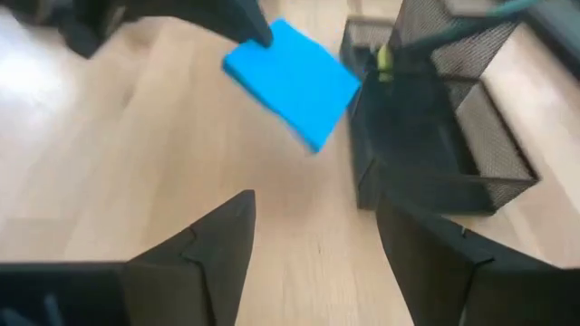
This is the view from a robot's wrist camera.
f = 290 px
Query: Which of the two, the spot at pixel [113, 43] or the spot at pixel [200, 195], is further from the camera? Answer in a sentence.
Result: The spot at pixel [113, 43] is farther.
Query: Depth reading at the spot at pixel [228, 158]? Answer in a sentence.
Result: I'd say 9.7 inches.
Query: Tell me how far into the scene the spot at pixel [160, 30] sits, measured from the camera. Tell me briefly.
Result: Looks like 14.0 inches.
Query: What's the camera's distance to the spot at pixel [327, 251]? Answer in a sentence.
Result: The spot at pixel [327, 251] sits about 8.0 inches away.
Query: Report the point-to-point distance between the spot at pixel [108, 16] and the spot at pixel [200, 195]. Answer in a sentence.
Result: It's about 5.2 inches.
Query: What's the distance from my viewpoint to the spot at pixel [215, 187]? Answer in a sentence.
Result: I'd say 9.0 inches.
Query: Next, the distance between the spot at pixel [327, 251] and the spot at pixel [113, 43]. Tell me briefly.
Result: Straight line: 13.0 inches.
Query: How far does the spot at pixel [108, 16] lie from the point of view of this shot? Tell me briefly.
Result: About 7.2 inches from the camera.
